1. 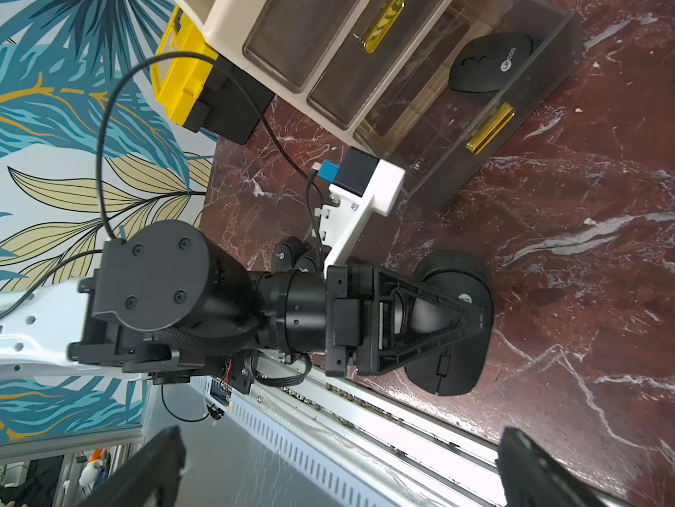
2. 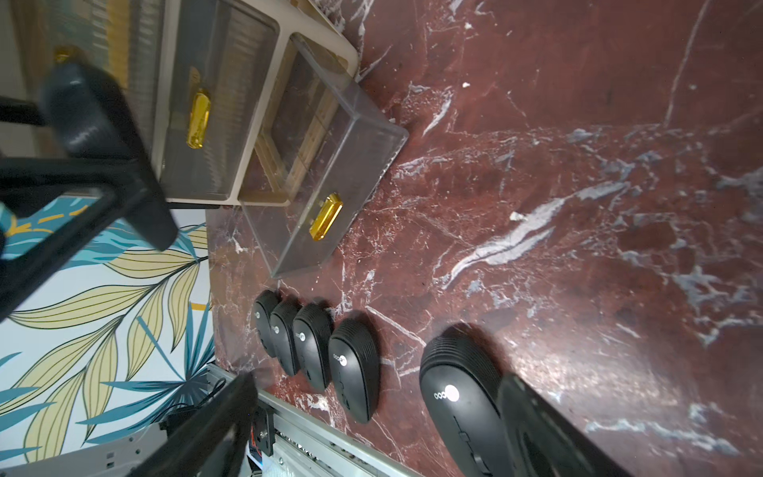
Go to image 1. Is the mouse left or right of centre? right
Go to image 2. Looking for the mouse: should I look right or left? left
